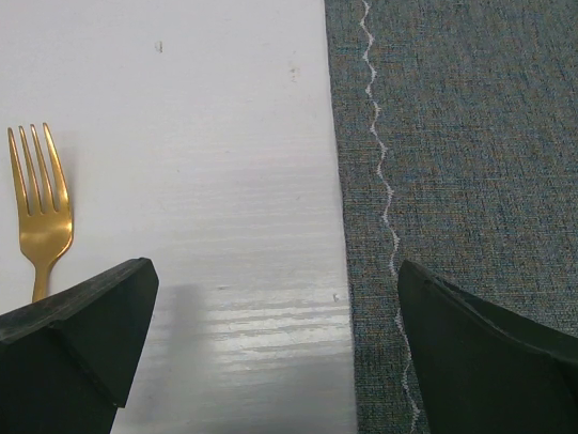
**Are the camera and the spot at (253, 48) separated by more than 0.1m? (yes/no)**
Yes

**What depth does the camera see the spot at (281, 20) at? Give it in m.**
0.230m

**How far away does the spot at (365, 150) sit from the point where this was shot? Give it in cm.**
20.1cm

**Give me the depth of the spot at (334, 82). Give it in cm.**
21.5cm

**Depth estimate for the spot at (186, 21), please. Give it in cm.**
23.2cm

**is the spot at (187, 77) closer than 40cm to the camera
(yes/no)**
Yes

